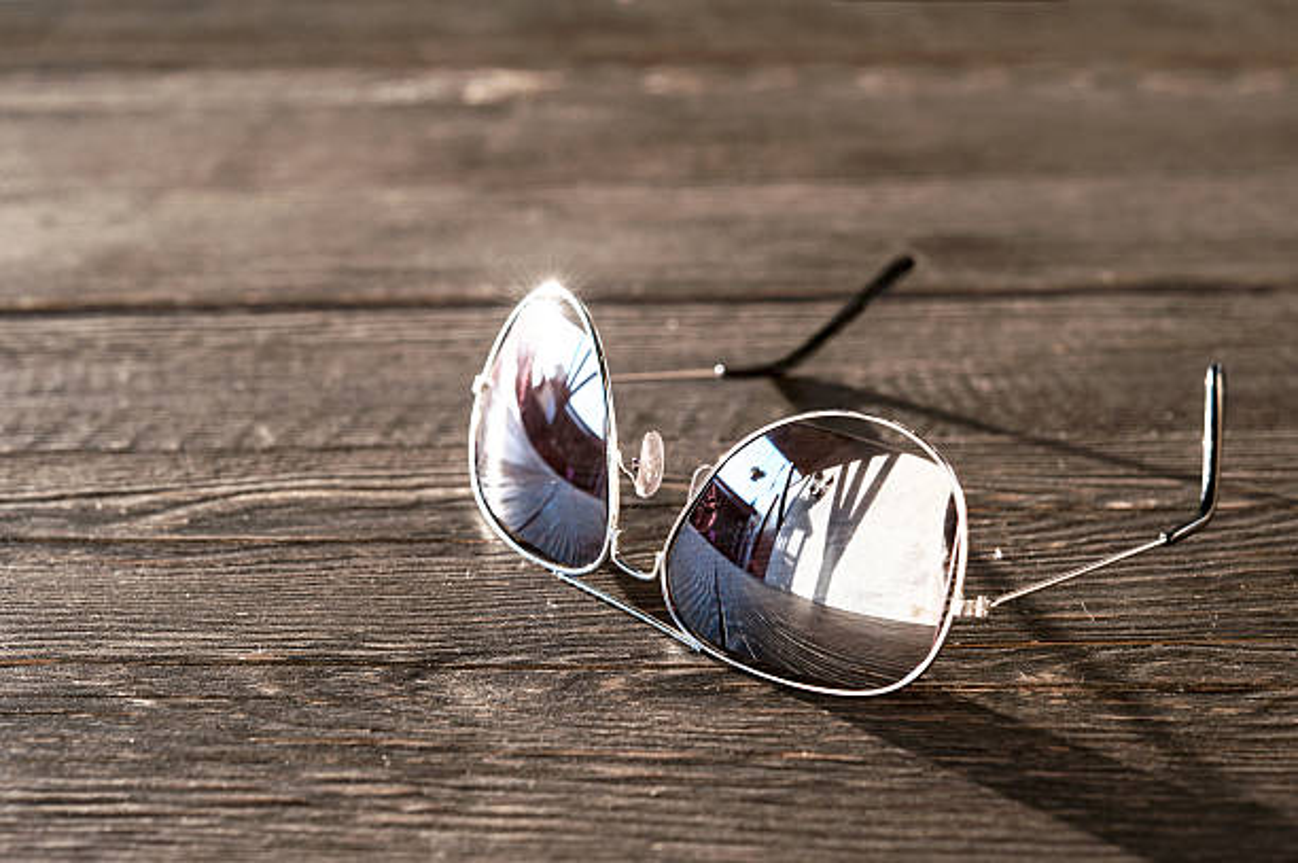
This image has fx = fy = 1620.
Can you estimate how wide the wire frame rim at pixel (949,596) actually is? A rough figure will do. Tell me briefly.
Answer: Somewhere near 54 mm.
distance camera the tinted lens at pixel (821,554)
A rough figure will do. Tell me briefly.
Answer: Somewhere near 297 mm.
In this image, which is closer: the wire frame rim at pixel (949,596) or the temple arm at pixel (804,346)? Answer in a sentence.
Answer: The nearer one is the wire frame rim.
